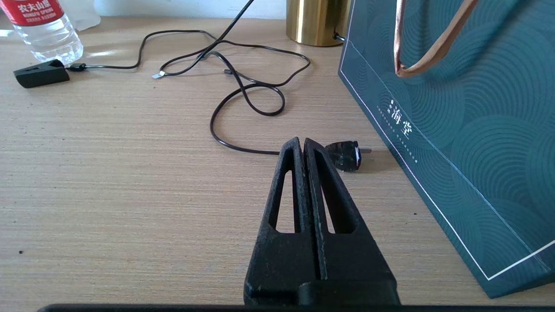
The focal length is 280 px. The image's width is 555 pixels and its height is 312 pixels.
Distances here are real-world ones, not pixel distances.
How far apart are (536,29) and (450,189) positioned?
0.120 metres

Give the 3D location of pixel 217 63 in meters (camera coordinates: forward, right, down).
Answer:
(0.417, -0.091, -0.141)

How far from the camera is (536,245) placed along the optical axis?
0.532 feet

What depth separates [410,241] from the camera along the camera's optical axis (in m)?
0.232

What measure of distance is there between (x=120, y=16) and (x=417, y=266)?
63.6cm

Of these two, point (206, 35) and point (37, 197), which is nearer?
point (37, 197)

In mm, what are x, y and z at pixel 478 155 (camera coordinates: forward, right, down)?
(194, 139, -1)

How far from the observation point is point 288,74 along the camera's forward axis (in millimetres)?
400

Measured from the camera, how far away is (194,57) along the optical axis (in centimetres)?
42.9

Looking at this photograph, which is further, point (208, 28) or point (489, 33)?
point (208, 28)

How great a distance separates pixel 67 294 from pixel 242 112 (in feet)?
0.774

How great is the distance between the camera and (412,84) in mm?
251

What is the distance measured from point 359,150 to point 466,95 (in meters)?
0.100

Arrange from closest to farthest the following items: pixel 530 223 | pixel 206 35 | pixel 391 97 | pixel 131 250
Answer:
pixel 530 223 → pixel 131 250 → pixel 391 97 → pixel 206 35

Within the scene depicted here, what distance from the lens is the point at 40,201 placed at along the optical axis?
25.6cm

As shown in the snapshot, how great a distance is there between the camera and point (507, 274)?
0.603 feet

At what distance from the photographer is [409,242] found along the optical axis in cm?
23.1

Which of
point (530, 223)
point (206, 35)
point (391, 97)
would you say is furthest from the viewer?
point (206, 35)

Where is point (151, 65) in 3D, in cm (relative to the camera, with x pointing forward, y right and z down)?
(41.4, -18.8, -13.6)

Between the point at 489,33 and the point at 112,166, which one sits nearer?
the point at 489,33

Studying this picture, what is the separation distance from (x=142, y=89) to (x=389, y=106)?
1.015 ft

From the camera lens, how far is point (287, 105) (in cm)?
35.4

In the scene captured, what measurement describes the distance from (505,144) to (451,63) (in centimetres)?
7.0
